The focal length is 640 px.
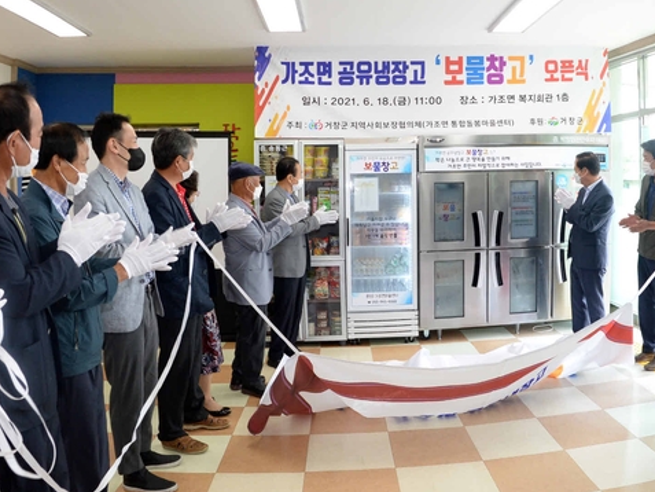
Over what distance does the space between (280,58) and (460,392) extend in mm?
3691

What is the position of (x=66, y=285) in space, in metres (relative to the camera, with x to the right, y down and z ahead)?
(-0.71, 0.11, 1.96)

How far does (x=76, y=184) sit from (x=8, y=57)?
535 centimetres

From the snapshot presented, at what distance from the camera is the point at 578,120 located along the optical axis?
5.63 meters

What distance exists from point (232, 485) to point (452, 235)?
10.9ft

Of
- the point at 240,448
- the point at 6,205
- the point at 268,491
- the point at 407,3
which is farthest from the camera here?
the point at 407,3

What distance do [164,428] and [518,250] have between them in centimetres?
348

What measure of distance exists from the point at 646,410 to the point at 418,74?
3.53m

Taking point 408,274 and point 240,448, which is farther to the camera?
point 408,274

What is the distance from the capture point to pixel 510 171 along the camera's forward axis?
18.3ft

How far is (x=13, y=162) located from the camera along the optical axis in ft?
6.53

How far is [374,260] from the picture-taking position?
5862 mm

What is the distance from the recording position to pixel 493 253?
564 cm

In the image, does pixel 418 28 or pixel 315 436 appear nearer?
pixel 315 436

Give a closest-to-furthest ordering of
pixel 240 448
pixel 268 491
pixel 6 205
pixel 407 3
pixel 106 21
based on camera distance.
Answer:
pixel 6 205
pixel 268 491
pixel 240 448
pixel 407 3
pixel 106 21

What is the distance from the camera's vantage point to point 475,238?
5.63 m

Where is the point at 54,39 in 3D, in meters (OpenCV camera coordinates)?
(-2.35, -1.83, 6.26)

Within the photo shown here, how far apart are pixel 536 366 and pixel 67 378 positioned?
2.35m

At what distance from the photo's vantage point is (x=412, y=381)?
336 cm

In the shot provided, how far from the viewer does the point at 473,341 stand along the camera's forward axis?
220 inches

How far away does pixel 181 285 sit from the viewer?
3409 millimetres

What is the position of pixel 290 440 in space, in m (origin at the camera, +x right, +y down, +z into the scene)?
(-0.18, 1.04, 3.55)

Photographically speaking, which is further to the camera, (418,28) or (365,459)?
(418,28)
